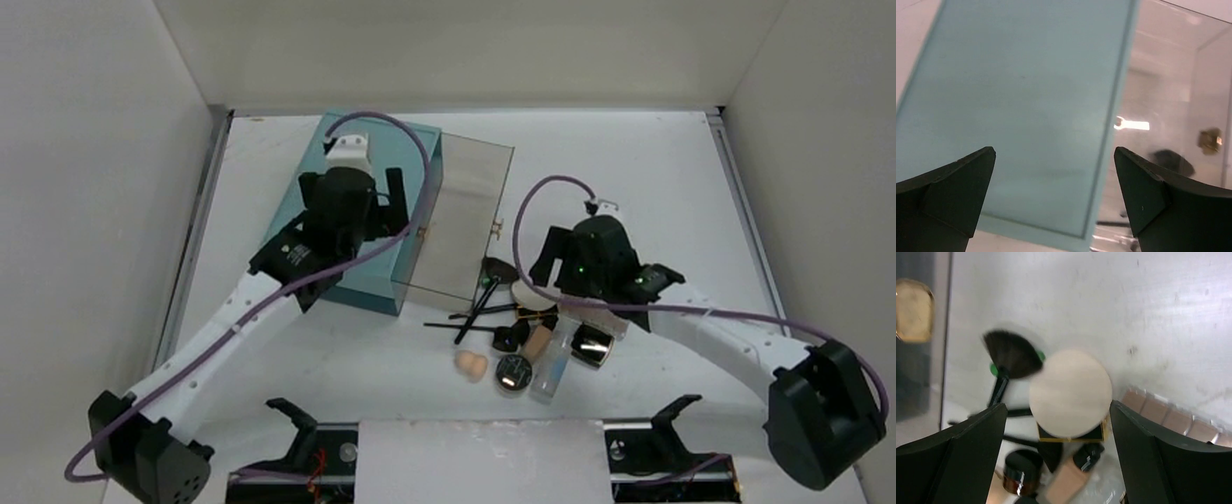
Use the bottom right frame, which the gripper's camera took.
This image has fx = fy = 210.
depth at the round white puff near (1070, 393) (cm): 19.9
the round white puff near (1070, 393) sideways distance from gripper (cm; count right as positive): +1.1
